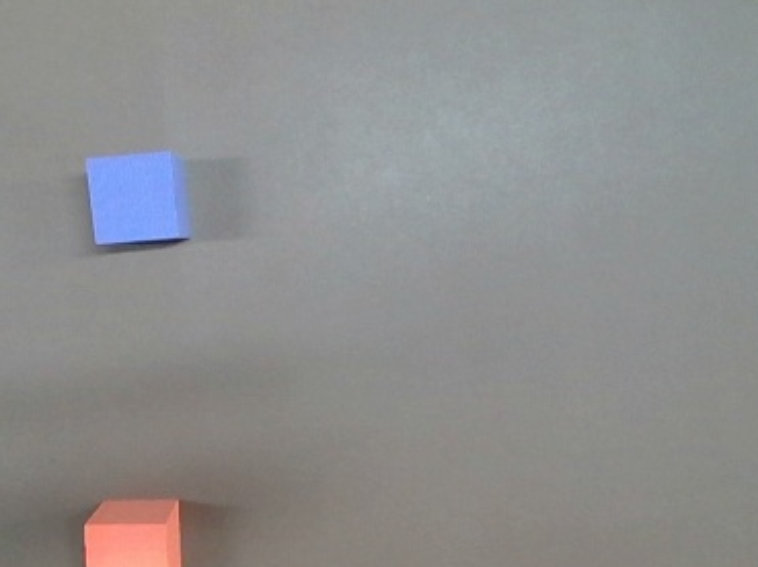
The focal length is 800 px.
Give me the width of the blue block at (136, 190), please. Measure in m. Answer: 0.065 metres wide.
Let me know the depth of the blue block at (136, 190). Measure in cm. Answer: About 54.9 centimetres from the camera.
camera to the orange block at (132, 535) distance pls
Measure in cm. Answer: About 58.9 centimetres.
